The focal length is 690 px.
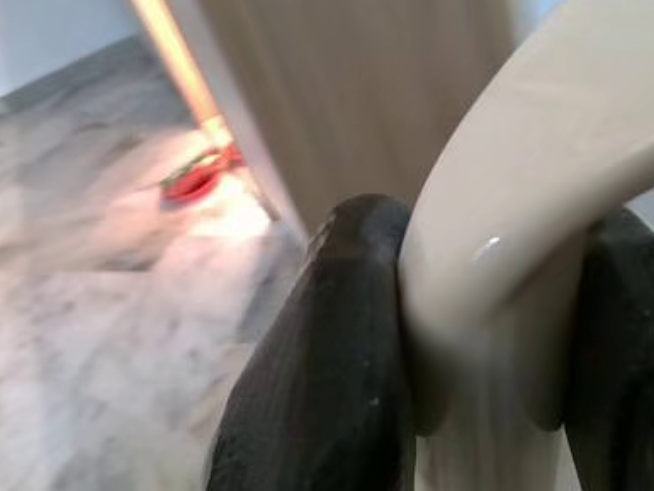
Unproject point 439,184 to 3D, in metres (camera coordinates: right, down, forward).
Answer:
(0.011, -0.006, 0.066)

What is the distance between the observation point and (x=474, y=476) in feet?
0.280

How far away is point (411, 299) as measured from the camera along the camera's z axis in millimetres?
67

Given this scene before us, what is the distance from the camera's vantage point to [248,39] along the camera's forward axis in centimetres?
96.4

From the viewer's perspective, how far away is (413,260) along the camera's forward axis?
6.7cm

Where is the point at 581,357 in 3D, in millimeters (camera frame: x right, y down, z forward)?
(27, 12, 71)

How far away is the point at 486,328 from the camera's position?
64mm

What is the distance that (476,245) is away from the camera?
0.059m

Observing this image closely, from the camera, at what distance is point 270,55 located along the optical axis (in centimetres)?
98.4

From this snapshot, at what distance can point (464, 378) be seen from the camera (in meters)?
0.070

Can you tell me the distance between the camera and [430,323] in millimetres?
66

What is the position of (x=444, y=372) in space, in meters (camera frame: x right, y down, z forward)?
(0.012, 0.013, 0.070)
